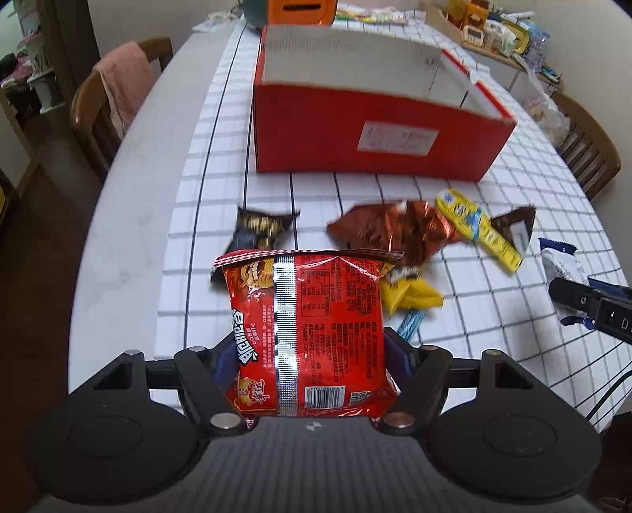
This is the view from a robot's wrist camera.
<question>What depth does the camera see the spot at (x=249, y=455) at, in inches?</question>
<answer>about 1.9in</answer>
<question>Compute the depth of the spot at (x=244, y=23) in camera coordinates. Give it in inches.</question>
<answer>about 22.6in</answer>
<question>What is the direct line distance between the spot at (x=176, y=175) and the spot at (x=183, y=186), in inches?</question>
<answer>about 0.9in</answer>
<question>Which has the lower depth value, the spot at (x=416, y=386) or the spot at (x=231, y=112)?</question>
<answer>the spot at (x=416, y=386)</answer>
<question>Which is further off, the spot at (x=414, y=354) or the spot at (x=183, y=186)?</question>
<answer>the spot at (x=183, y=186)</answer>
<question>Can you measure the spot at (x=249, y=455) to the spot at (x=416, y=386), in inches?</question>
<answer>about 1.9in</answer>
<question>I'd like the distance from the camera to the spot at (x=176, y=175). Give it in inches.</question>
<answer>about 11.8in</answer>
